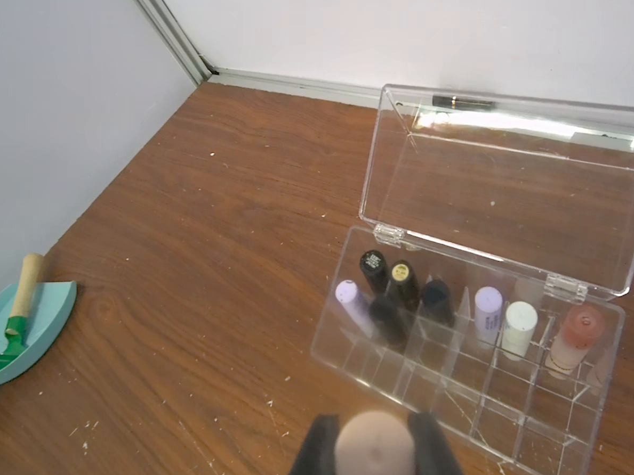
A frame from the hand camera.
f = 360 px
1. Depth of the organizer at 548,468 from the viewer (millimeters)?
233 millimeters or so.
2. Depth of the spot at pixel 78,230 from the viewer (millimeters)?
598 millimeters or so.
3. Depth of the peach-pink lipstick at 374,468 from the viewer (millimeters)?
90 millimeters or so.
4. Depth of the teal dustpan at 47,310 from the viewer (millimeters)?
508 millimeters or so.
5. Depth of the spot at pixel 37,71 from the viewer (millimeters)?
559 millimeters or so.
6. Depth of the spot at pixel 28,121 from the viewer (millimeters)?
569 millimeters or so.
